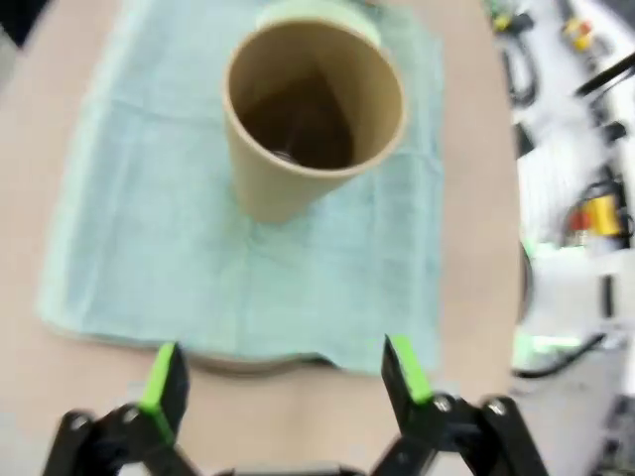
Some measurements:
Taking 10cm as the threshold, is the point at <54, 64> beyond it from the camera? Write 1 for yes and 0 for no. 1
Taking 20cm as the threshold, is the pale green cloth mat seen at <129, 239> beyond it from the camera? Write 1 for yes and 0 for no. 1
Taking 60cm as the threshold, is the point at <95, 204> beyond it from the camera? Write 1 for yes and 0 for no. 0
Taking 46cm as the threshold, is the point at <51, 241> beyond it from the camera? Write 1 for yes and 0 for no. 0
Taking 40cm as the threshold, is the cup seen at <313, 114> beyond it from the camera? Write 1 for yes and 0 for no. 0
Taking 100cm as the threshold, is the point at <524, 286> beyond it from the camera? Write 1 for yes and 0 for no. 0
